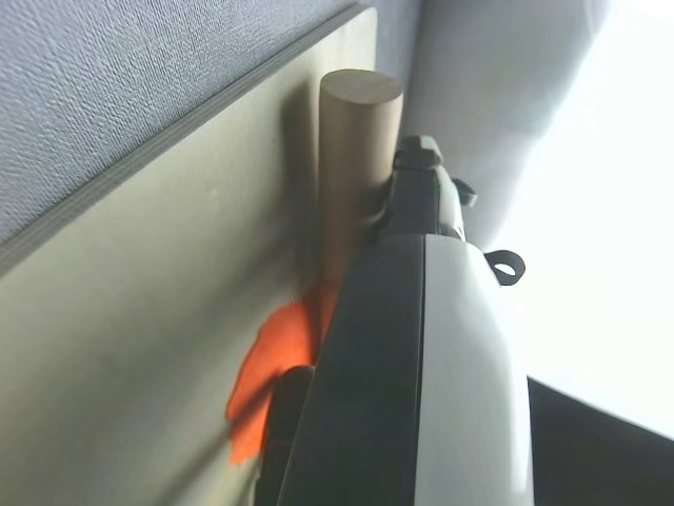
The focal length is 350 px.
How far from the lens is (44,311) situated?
6.3 cm

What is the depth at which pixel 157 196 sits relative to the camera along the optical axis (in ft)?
0.250

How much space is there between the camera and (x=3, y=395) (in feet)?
0.198

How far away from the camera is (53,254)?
6.1 centimetres

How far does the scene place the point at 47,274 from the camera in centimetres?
6.1

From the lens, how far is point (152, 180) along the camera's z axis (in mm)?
74

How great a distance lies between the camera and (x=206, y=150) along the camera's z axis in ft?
0.277

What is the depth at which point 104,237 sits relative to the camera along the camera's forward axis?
0.224 feet

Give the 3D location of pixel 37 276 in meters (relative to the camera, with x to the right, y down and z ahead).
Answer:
(-0.056, 0.001, 0.059)

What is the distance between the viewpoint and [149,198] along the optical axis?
7.5 centimetres
